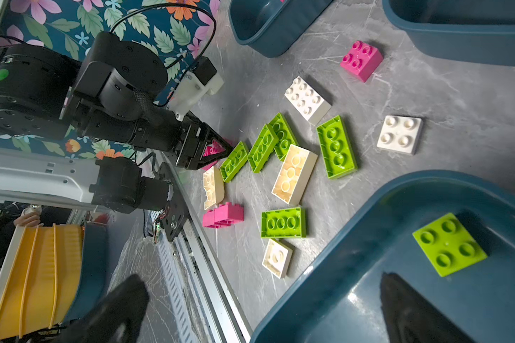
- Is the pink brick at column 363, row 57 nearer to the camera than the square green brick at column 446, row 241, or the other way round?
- Comparing the square green brick at column 446, row 241 with the pink brick at column 363, row 57, the nearer to the camera is the square green brick.
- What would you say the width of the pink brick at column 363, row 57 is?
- Edge to edge, the pink brick at column 363, row 57 spans 35mm.
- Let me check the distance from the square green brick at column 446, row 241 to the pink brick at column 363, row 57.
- Between the square green brick at column 446, row 241 and the pink brick at column 363, row 57, the distance is 184mm.
